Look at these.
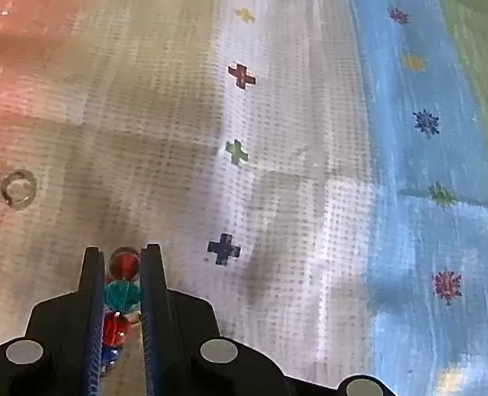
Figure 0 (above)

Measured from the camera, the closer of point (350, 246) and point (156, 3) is point (350, 246).
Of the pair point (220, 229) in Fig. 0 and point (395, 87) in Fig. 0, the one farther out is point (395, 87) in Fig. 0.
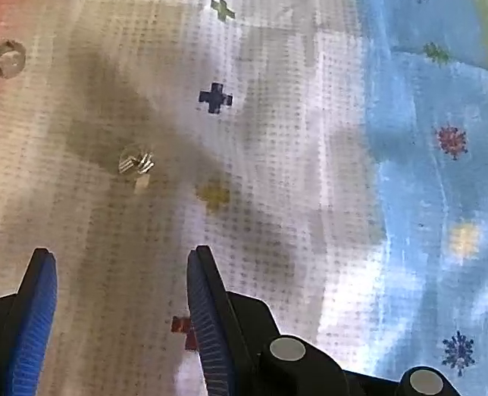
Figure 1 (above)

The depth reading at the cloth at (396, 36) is twenty-seven centimetres.
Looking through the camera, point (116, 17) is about twenty-three centimetres away.
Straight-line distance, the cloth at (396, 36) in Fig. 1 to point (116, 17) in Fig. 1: seventeen centimetres.
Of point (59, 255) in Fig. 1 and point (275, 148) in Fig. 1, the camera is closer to point (59, 255) in Fig. 1.
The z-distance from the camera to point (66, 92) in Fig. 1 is twenty-one centimetres.
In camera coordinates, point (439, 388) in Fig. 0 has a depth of twenty-three centimetres.
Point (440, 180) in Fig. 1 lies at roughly twenty-four centimetres from the camera.
